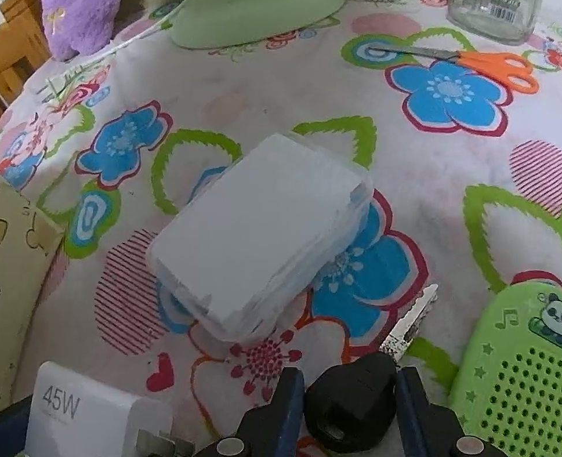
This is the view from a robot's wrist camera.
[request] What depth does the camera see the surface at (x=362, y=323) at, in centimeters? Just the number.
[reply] 13.4
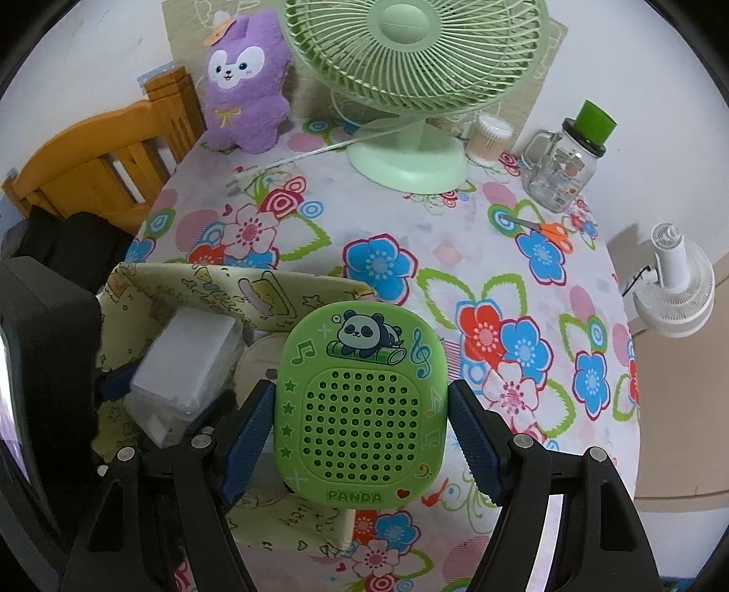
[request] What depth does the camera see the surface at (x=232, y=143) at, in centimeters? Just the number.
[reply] 33.0
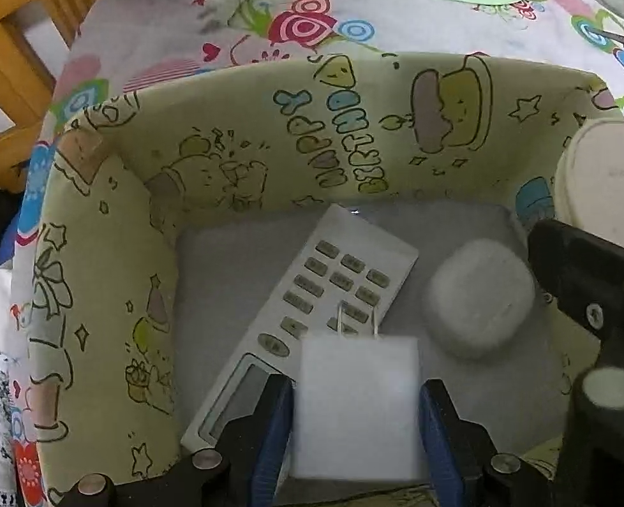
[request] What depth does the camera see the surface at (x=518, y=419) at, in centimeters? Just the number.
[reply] 15.0
